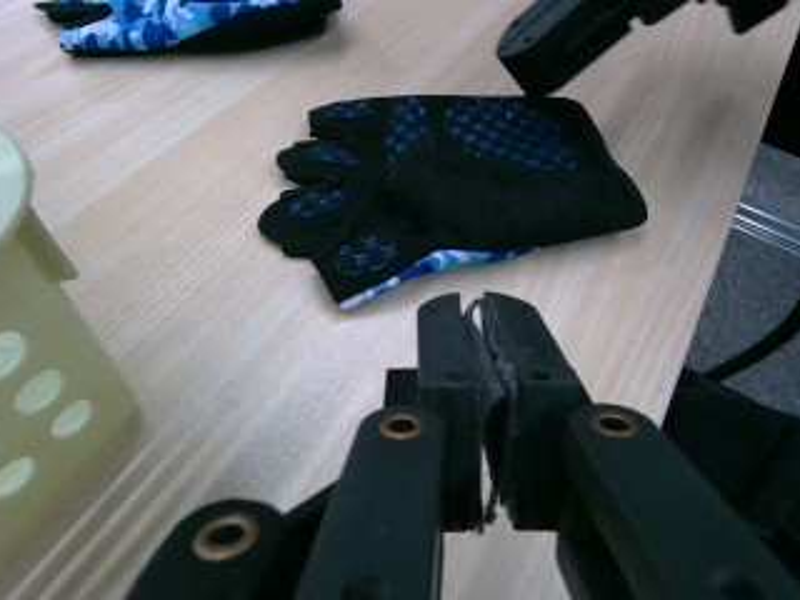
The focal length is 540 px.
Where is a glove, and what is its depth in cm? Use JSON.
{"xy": [451, 181], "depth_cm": 18.2}
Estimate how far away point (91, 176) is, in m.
0.18
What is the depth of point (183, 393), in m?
0.15
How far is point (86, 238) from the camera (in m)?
0.17
